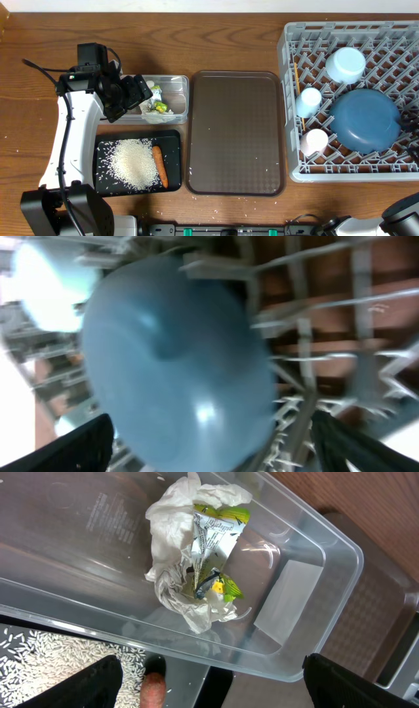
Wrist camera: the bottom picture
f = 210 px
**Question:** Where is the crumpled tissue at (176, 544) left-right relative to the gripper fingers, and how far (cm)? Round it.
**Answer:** 3 left

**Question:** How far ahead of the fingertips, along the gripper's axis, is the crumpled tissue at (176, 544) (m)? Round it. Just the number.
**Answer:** 0.11

